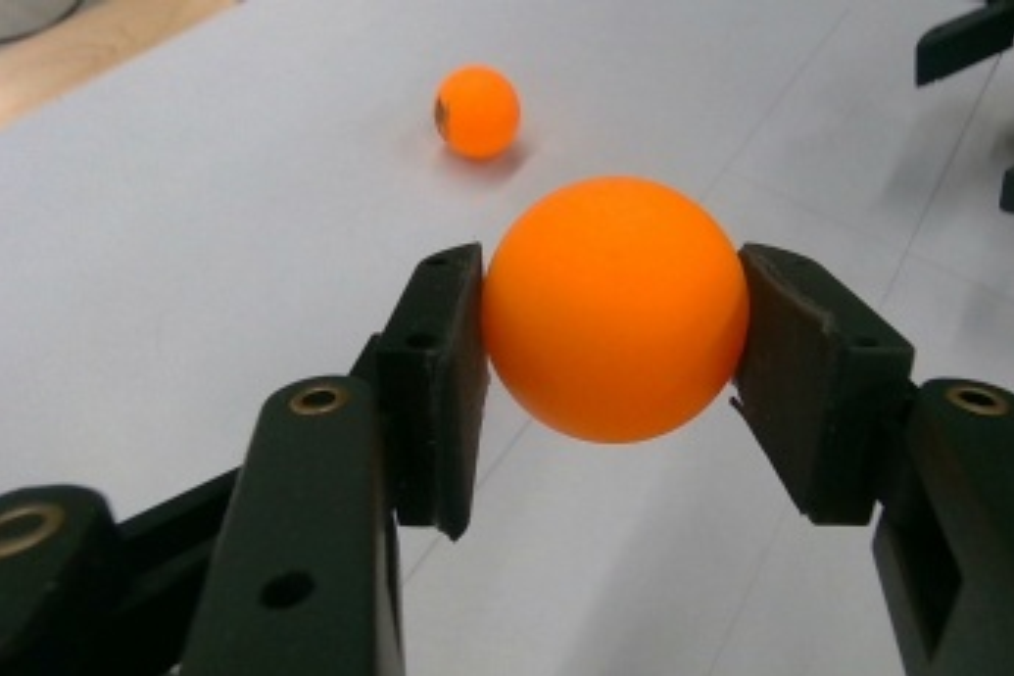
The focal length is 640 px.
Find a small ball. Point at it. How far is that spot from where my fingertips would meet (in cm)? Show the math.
Where the fingertips would meet: at (598, 325), depth ≈ 10.8 cm
Small ball: at (480, 110), depth ≈ 28.0 cm
Ahead = object depth - fingertip depth = 28.0 - 10.8 = 17.2 cm
Right of the fingertips ≈ -4.4 cm
Down from the fingertips ≈ -10.2 cm
Total distance = √(ahead² + right² + down²) = √(17.2² + (-4.4)² + (-10.2)²) = 20.5 cm
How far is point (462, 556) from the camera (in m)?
0.204
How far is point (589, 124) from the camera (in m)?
0.328
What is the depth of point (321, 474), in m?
0.064
